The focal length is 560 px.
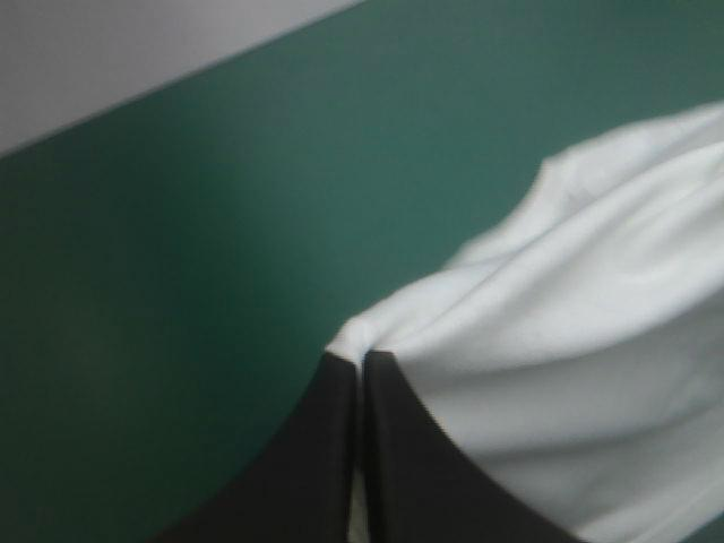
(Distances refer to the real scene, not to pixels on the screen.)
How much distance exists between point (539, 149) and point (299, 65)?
0.842 feet

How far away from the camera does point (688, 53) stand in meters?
0.55

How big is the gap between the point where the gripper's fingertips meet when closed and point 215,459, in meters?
0.35

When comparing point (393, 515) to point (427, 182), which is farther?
point (427, 182)

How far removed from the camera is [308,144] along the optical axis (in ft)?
1.77

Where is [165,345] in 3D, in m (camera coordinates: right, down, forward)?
(-0.159, 0.085, 0.467)

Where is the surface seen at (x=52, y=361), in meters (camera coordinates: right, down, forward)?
(-0.254, 0.098, 0.472)

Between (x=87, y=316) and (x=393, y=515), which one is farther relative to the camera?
(x=87, y=316)

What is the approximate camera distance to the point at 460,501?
0.07 metres

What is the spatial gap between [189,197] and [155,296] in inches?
3.90

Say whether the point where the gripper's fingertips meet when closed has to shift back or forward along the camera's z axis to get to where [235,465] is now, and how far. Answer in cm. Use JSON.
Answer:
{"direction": "forward", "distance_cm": 30.1}

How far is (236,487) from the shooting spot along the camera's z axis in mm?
70

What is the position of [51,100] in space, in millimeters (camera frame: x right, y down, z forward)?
(-299, -141, 553)

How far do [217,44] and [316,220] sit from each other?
235 mm

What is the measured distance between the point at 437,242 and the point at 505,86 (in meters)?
0.18

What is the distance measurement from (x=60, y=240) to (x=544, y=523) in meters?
0.54

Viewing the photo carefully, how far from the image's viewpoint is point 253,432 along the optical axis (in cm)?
43.2

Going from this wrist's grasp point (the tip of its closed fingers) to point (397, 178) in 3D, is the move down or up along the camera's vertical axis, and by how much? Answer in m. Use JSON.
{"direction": "up", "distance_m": 0.092}

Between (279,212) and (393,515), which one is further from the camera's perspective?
(279,212)

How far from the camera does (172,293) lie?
0.49m

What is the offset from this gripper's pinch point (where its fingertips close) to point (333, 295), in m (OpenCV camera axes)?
(-0.022, 0.013, 0.354)

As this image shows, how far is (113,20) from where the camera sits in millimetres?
537

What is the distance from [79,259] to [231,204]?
5.62 inches

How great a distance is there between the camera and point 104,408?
17.71 inches

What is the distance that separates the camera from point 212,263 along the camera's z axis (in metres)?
0.50
